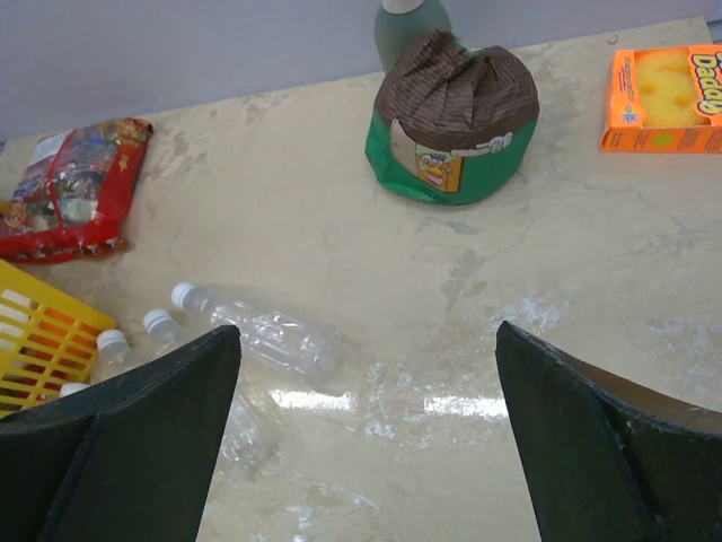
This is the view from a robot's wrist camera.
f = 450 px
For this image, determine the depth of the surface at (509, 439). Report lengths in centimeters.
40.0 centimeters
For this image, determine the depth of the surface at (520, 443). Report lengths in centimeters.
12.6 centimeters
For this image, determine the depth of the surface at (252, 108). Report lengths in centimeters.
65.8 centimeters
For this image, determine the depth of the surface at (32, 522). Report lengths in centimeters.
6.2 centimeters
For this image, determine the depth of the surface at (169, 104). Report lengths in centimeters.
70.5 centimeters
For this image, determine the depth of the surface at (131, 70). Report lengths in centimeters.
64.5 centimeters
